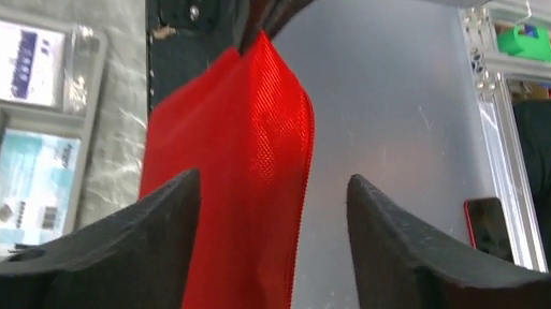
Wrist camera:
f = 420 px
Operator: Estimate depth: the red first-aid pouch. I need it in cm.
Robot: around 16 centimeters
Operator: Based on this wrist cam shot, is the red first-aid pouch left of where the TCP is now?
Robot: yes
